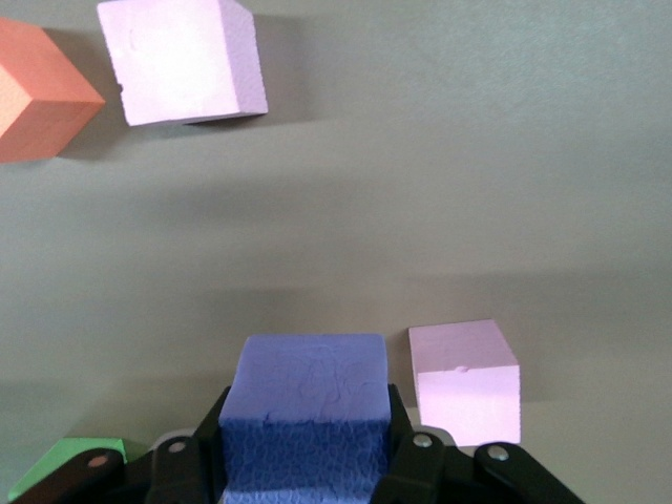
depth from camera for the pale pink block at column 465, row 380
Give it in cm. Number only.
24.7
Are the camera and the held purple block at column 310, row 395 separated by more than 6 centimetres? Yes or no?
Yes
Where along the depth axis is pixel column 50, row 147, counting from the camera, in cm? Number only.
27.2
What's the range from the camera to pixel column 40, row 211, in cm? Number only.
30.4
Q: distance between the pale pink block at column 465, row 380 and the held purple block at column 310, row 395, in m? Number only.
0.145
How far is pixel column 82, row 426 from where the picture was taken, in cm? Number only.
36.7
